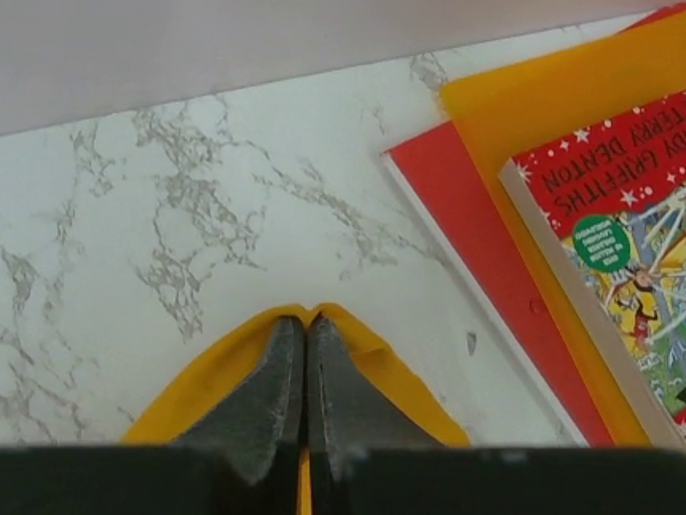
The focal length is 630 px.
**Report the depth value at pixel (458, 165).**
13.8 in

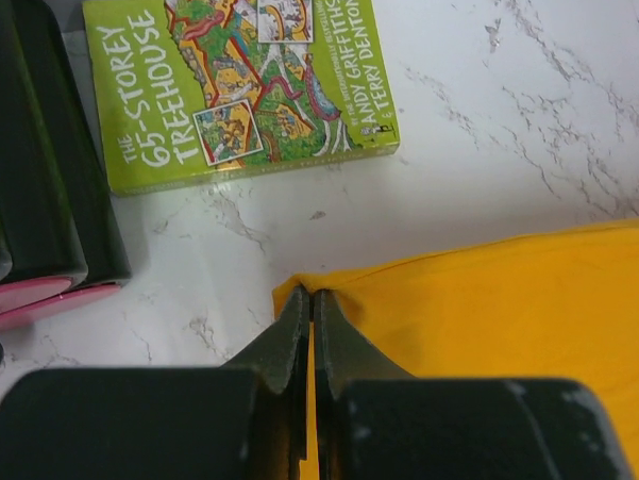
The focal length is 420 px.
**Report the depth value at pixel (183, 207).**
11.6 in

